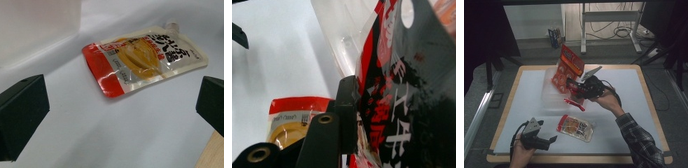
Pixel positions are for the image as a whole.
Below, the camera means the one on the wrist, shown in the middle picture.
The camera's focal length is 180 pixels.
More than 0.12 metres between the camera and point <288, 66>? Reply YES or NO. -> YES
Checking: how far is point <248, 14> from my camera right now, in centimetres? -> roughly 36.6 centimetres
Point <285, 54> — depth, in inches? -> roughly 11.8 inches
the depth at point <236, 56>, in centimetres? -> roughly 31.8 centimetres
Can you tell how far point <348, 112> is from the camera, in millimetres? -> roughly 78 millimetres
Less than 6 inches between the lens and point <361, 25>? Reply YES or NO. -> NO
